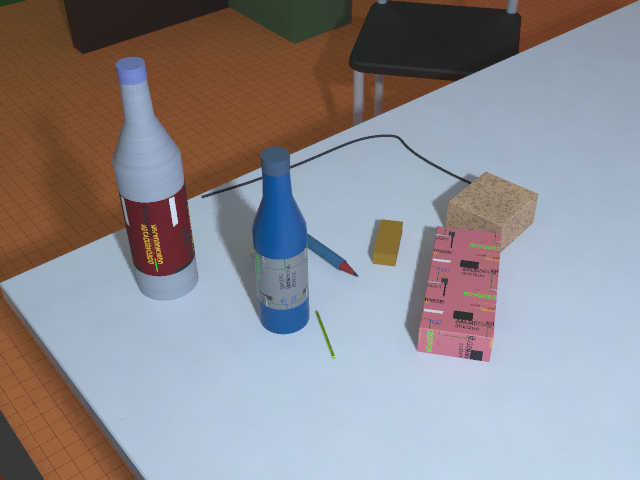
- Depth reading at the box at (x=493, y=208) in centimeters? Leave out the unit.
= 106.8
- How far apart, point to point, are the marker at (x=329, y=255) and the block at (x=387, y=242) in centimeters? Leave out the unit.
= 7.8
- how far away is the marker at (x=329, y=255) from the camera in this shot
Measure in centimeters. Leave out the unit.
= 105.5
